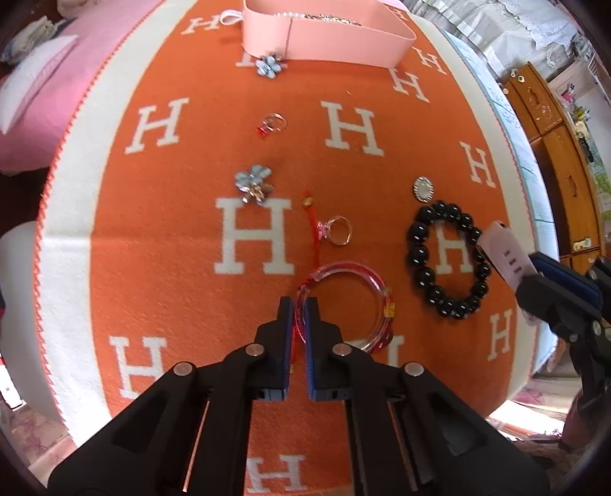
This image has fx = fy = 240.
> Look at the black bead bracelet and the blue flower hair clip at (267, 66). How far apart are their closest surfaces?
15.1 centimeters
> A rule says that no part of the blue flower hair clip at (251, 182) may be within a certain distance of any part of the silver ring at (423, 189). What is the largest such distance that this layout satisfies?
10.3 centimeters
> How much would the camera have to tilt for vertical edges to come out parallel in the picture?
76 deg
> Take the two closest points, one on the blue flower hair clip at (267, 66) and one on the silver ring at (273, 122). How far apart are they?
4.1 centimeters
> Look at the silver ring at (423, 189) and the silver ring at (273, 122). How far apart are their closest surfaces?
10.2 centimeters
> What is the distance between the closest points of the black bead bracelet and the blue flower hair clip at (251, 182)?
9.2 centimeters
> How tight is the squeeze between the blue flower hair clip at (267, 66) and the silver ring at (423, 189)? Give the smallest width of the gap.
13.8 centimeters
